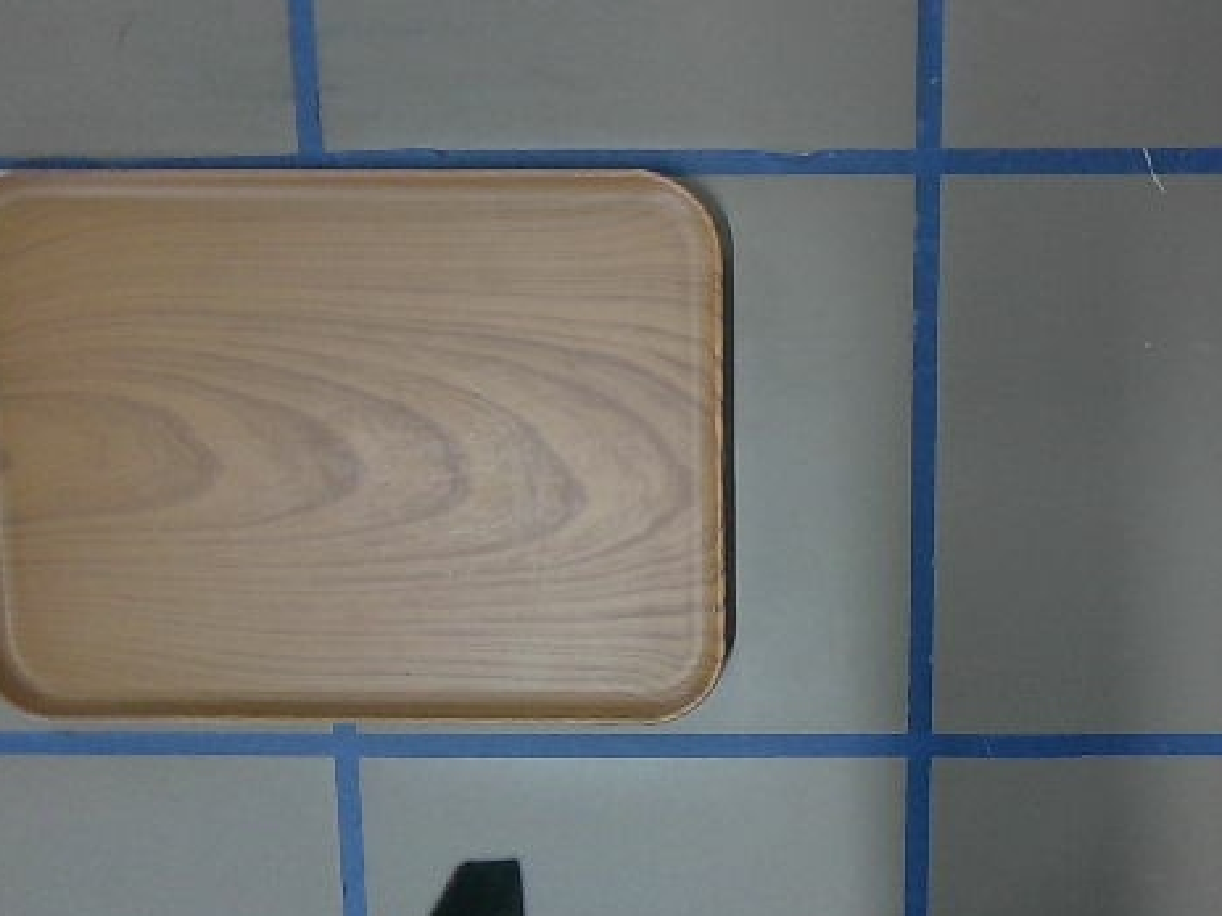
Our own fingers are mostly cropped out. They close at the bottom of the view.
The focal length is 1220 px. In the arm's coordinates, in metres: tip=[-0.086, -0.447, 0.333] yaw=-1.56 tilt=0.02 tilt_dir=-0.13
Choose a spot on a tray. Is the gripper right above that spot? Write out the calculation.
Tray: at (331, 444)
Spot straight below the gripper: (829, 509)
Gap right in the image ≈ -0.201 m
Gap up in the image ≈ 0.032 m
Image right, in the arm's axes = (cos(yaw), sin(yaw)) = (cos(-1.56), sin(-1.56)) = (0.011, -1.000)
Image up, in the arm's axes = (-sin(yaw), cos(yaw)) = (1.000, 0.011)
Move = gap right × image right + gap up × image up = -0.201 × (0.011, -1.000) + 0.032 × (1.000, 0.011) = (0.030, 0.201) m
New position = tip + move = (-0.086, -0.447) + (0.030, 0.201) = (-0.056, -0.246) m
Distance to move = √(0.030² + 0.201²) = 0.203 m
Lined up (within 0.02 m)? 0.203 ≥ 0.02, so no
